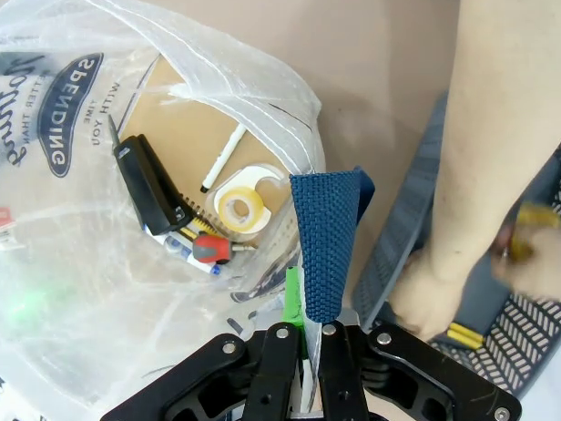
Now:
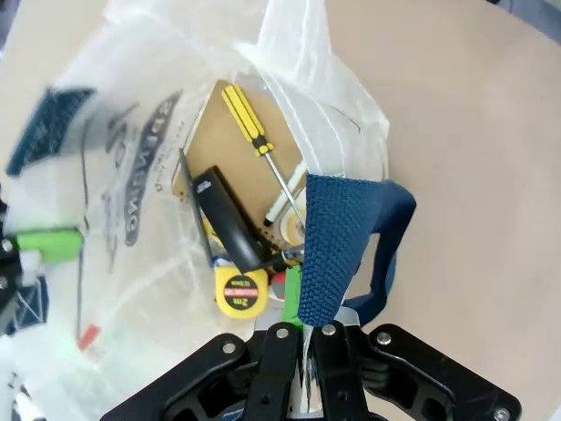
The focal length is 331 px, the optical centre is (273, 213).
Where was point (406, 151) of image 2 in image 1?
[341, 133]
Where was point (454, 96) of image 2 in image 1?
[400, 81]
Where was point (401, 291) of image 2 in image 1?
hidden
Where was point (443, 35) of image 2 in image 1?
[397, 20]
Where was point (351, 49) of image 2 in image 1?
[297, 28]
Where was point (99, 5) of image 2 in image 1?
out of view
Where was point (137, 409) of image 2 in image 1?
on the gripper
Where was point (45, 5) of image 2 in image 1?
out of view
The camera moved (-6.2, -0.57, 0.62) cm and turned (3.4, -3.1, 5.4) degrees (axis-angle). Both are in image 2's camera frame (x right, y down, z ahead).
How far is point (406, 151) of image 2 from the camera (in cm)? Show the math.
Match in image 1: (341, 133)
Lens distortion: too large to triangulate
Depth ≈ 34.3 cm
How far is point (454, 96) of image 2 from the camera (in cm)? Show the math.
Match in image 1: (400, 81)
Lens distortion: too large to triangulate
Depth ≈ 32.3 cm
